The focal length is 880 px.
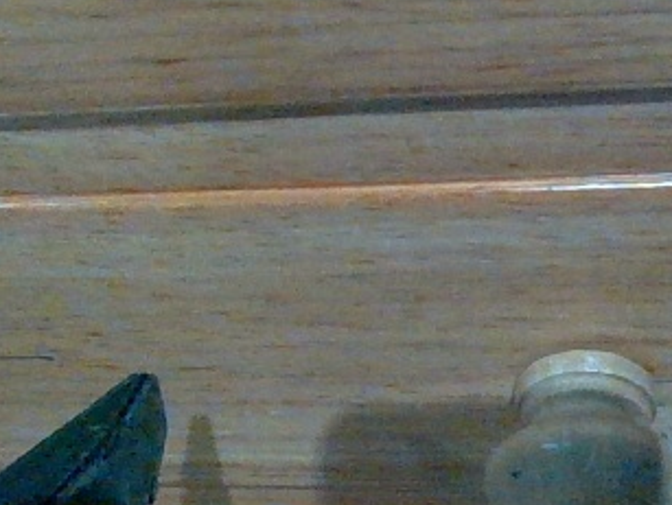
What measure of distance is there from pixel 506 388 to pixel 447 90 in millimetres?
46

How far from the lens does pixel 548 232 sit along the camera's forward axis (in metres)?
0.099

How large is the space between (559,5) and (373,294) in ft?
0.144

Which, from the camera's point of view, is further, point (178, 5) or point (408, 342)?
point (408, 342)

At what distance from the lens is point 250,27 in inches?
3.44

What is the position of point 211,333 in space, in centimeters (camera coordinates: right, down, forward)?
(-1.6, 1.1, 11.9)

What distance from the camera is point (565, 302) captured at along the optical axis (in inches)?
4.15

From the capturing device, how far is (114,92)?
0.096m

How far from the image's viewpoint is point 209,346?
0.396 ft

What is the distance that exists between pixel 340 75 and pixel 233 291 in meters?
0.036

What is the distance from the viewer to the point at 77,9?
89 millimetres

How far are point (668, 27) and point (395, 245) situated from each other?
40 millimetres

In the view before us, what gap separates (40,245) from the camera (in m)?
0.114

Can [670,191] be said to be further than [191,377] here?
No

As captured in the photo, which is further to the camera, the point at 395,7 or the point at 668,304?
the point at 668,304

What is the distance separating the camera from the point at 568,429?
10.3cm

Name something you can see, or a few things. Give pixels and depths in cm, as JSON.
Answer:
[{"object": "knob", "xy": [587, 464], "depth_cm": 10.5}]

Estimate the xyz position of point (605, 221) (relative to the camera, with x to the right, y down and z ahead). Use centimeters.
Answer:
(3.1, -0.3, 9.7)
